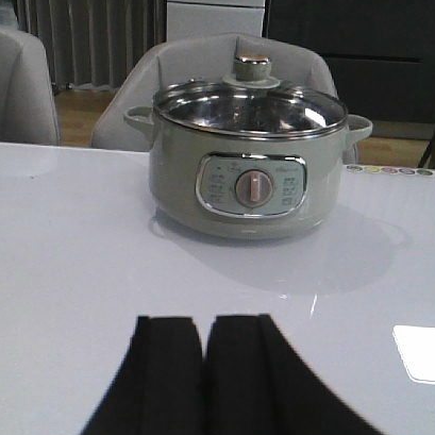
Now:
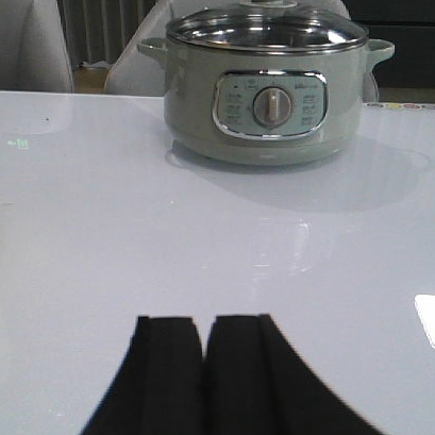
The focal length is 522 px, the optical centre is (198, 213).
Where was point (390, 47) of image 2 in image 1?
[369, 126]
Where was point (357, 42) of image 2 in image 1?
[337, 125]
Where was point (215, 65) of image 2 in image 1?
[199, 146]
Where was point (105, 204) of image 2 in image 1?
[87, 281]
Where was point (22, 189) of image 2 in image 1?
[5, 262]
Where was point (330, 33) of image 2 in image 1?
[311, 111]
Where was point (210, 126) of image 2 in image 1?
[193, 202]
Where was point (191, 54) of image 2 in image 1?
[176, 133]
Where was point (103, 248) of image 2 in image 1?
[84, 334]
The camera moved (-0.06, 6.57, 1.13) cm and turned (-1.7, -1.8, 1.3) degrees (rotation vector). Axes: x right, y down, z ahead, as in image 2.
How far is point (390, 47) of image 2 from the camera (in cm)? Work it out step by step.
In image 1: (369, 126)
Lens distortion: small
Without the rotation = (369, 126) rotated by (1.7, 1.8, -1.3) degrees = (386, 105)
Shift in y = 105 - 47 = 58 px
Pixels from centre = 105 - 213 = -108 px
Depth = (focal length * move down - pixels from centre * move ahead) / shift = (522 * 6.57 - (-108) * 1.13) / 58 = (3429.54 - (-122.04)) / 58 = 3551.58 / 58 = 61.2 cm
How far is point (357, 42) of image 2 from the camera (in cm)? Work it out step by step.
In image 1: (337, 125)
Lens distortion: small
Without the rotation = (337, 125) rotated by (1.7, 1.8, -1.3) degrees = (353, 105)
Shift in y = 105 - 42 = 63 px
Pixels from centre = 105 - 213 = -108 px
Depth = (focal length * move down - pixels from centre * move ahead) / shift = (522 * 6.57 - (-108) * 1.13) / 63 = (3429.54 - (-122.04)) / 63 = 3551.58 / 63 = 56.4 cm
